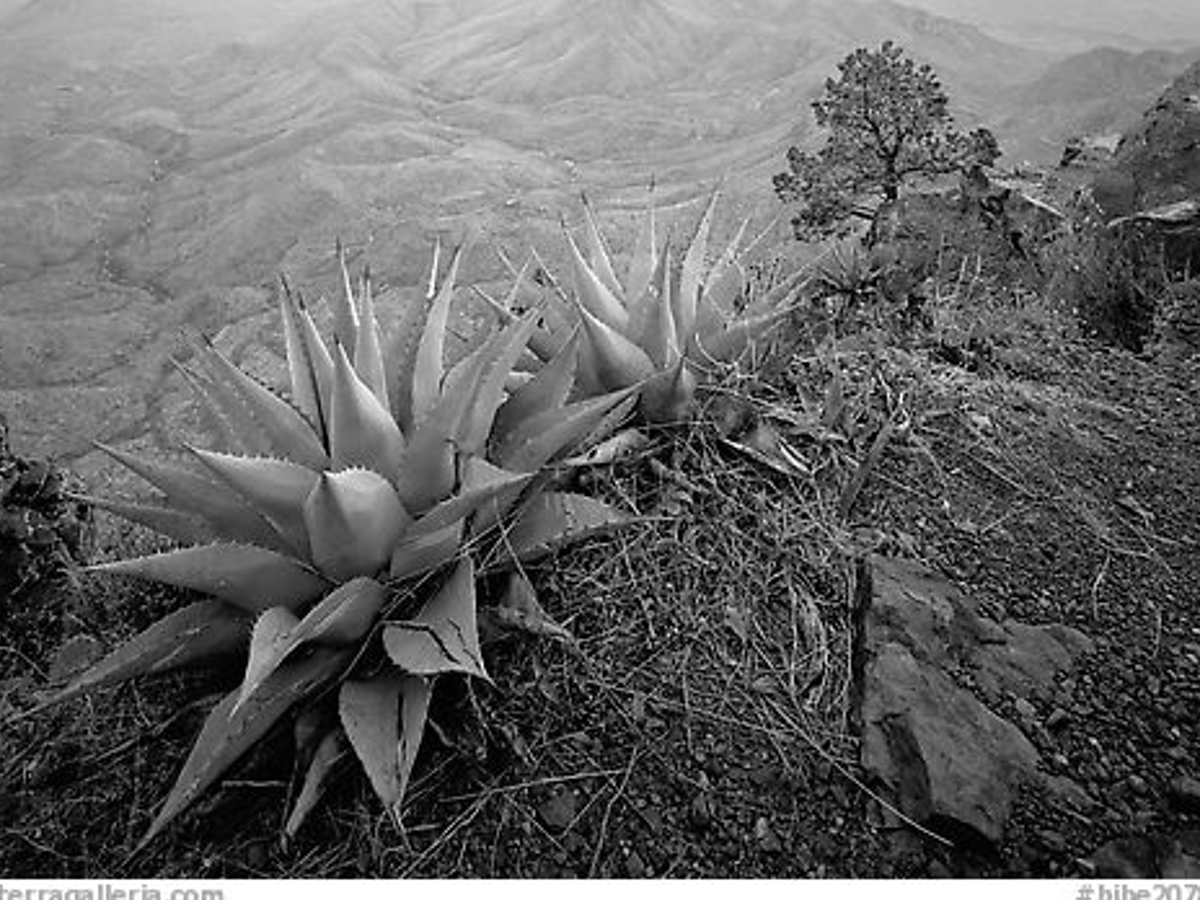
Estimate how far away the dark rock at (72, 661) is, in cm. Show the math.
Edge pixels: (46, 678), (103, 642)
Physical size ≈ 12.5 cm
Size in pixels = √((103 - 46)² + (678 - 642)²) = 67 px
Focal length ≈ 1040 px
Depth = focal length × physical size / size in pixels = 1040 × 12.5 / 67 = 194.0 cm
